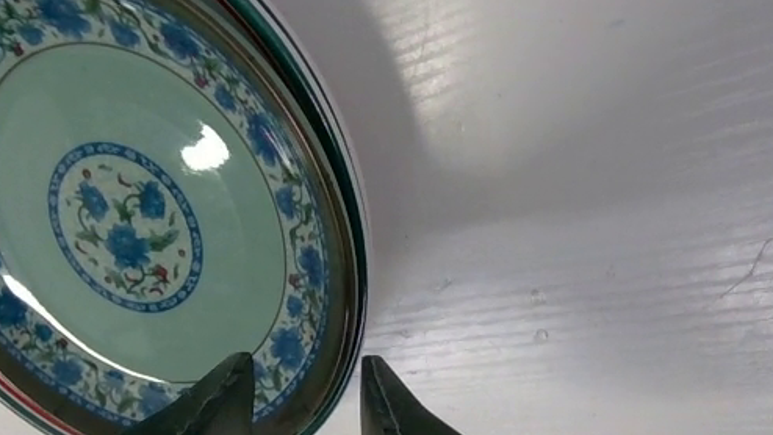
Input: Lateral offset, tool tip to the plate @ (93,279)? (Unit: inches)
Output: Left: 2.8 in
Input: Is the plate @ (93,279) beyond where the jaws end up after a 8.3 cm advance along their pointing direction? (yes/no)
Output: No
